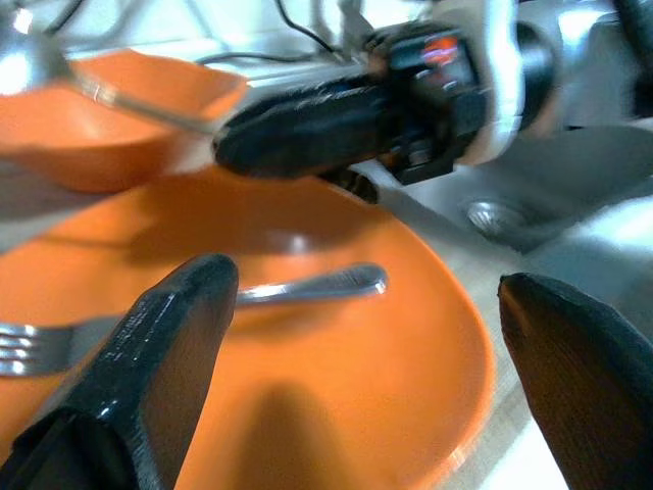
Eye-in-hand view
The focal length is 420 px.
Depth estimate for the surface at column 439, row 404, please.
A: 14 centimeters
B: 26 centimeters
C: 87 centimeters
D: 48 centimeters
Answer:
A
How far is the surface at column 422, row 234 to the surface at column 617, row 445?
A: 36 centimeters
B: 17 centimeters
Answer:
B
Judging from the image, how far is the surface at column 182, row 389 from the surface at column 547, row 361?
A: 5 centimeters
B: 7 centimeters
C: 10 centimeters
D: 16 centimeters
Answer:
B
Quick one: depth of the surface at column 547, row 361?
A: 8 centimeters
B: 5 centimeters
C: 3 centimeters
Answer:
A
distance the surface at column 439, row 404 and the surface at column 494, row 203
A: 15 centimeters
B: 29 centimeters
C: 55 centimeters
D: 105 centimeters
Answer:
C
